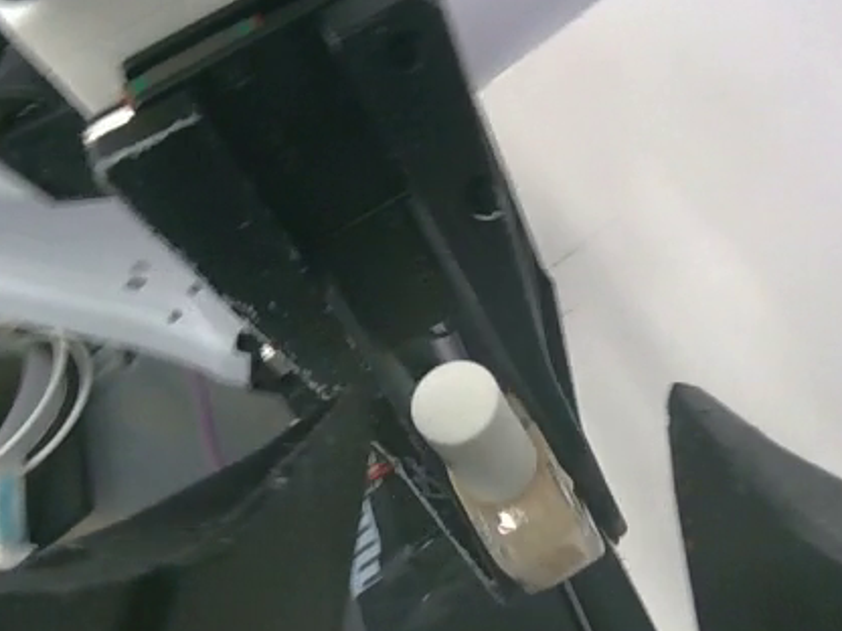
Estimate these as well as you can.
To get my fingers lined up with the white cap at (464, 413), which way and how far do I move sideways? I need it in m.

Roughly 0.009 m left.

Work out how far the gripper fingertips are from the bottle at (531, 518). I need it in m.

roughly 0.021 m

